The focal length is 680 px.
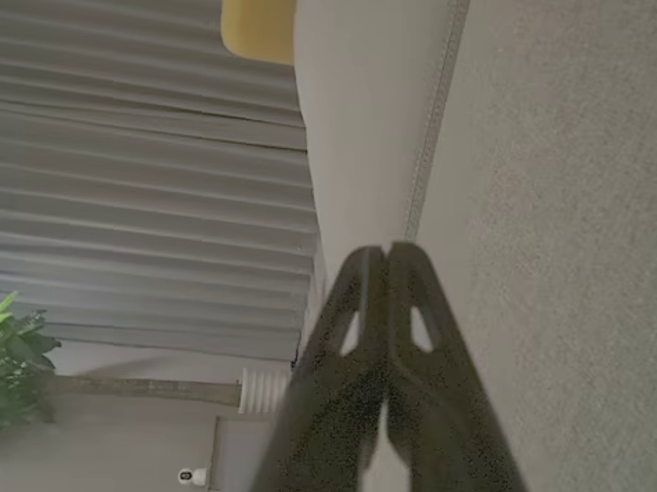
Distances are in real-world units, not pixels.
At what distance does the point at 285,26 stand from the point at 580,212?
2751 millimetres

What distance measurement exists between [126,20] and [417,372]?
4.02m

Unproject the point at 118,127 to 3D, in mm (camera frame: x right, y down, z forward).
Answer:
(-1197, -681, 3966)

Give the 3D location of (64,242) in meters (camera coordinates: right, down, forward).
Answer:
(-1.575, -0.026, 4.208)

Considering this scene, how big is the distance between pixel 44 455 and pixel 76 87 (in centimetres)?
194.7

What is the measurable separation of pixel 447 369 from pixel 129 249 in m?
4.35

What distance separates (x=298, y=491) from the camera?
66 mm

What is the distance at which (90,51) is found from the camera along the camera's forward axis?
12.448 feet

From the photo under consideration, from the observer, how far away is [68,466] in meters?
3.41

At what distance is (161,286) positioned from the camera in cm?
437.0

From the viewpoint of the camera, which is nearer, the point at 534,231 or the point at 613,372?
the point at 613,372

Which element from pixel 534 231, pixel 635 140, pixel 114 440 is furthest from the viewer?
pixel 114 440

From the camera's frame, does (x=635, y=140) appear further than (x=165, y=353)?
No

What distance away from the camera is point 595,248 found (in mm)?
211

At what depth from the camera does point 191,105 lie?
12.922 feet

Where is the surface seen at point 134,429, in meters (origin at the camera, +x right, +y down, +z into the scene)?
(-0.991, 0.940, 3.638)

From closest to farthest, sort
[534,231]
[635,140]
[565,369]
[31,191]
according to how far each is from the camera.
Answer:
1. [635,140]
2. [565,369]
3. [534,231]
4. [31,191]

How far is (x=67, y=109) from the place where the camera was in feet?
12.84

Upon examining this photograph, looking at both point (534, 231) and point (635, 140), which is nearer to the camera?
point (635, 140)

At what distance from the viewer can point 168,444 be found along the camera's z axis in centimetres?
355.3

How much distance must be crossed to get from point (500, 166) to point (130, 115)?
390.5 cm

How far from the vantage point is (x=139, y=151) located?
4.02 m

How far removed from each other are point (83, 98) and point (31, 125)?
33.8cm
